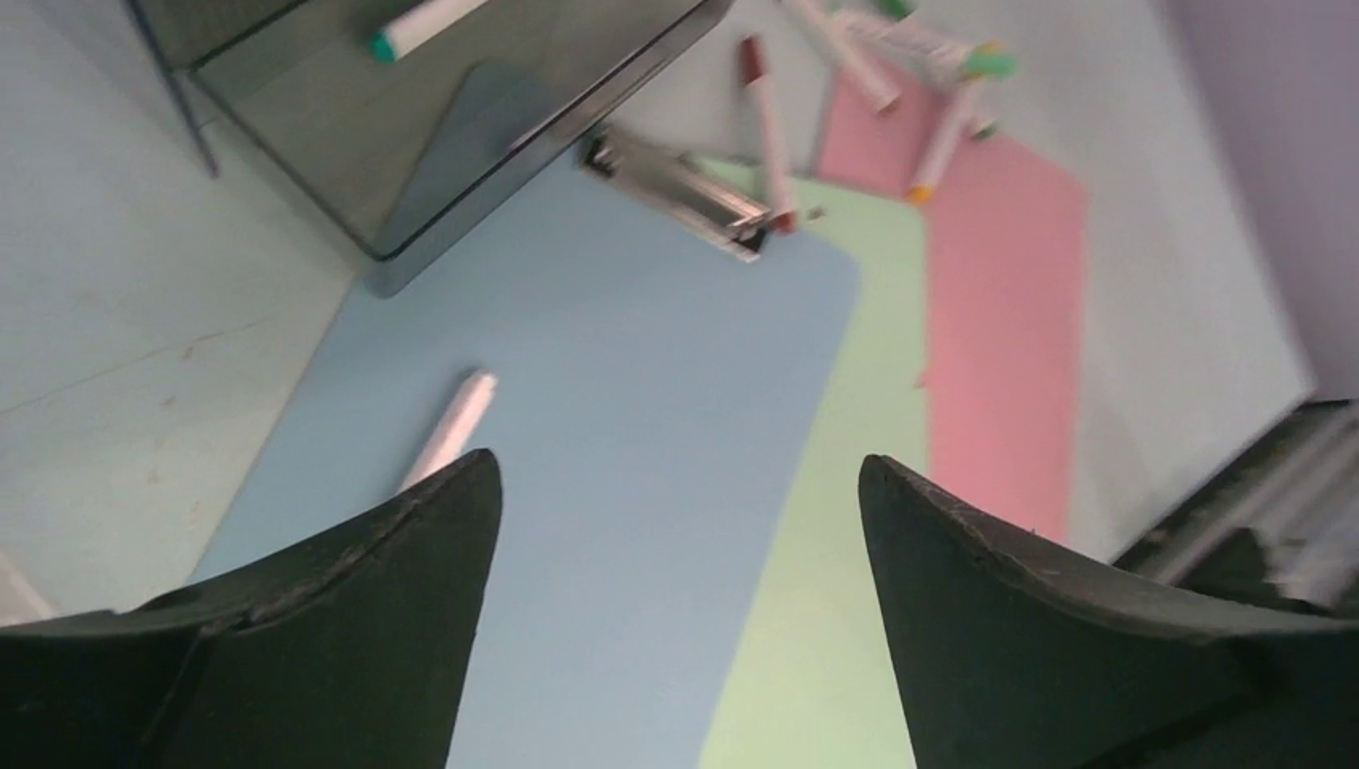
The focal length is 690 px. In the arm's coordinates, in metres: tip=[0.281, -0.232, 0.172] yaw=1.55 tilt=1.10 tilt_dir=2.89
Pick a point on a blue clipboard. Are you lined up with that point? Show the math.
Blue clipboard: at (641, 417)
Spot straight below the gripper: (528, 488)
Gap right in the image: about 0.051 m
Gap up in the image: about 0.032 m
Image right, in the arm's axes = (cos(yaw), sin(yaw)) = (cos(1.55), sin(1.55)) = (0.021, 1.000)
Image up, in the arm's axes = (-sin(yaw), cos(yaw)) = (-1.000, 0.021)
Move = gap right * image right + gap up * image up = 0.051 * (0.021, 1.000) + 0.032 * (-1.000, 0.021) = (-0.031, 0.052) m
Goal = tip + move = (0.281, -0.232) + (-0.031, 0.052) = (0.250, -0.180) m
Distance to move = sqrt((-0.031)^2 + 0.052^2) = 0.061 m
Lined up (within 0.02 m)? 0.061 >= 0.02, so no
